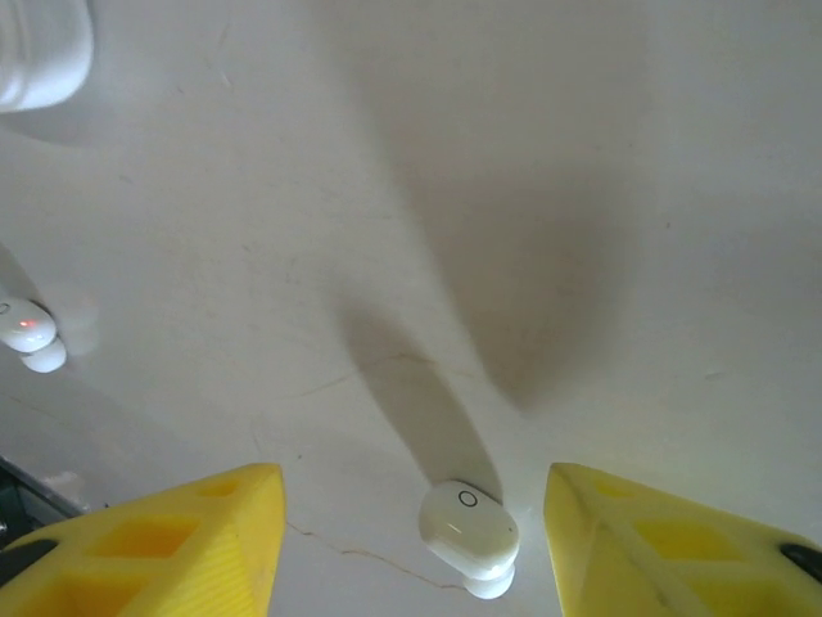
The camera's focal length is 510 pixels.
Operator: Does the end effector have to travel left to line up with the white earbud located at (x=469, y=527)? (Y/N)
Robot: N.
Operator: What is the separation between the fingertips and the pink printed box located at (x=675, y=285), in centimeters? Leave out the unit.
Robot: Not in view.
